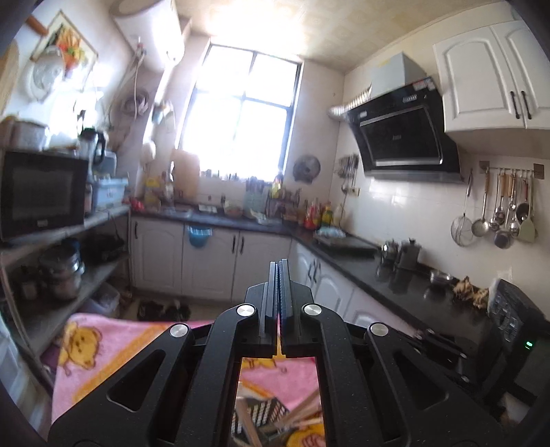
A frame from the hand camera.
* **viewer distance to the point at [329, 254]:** 115.9 cm.
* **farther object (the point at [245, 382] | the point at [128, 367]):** The point at [245, 382].
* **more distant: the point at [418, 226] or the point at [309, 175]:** The point at [309, 175].
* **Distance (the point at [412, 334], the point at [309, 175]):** 186.0 cm.
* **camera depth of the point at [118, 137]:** 130.1 cm.
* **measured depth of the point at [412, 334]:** 52.4 cm.
